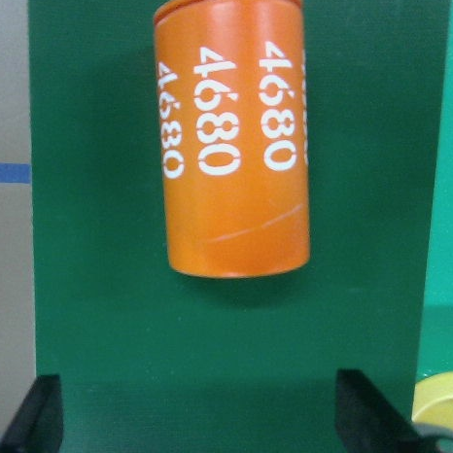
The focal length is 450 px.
Prompt: vertical offset, wrist-cam image, gripper line to the orange cylinder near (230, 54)
Round it. Don't use digits.
Response: Up eleven centimetres

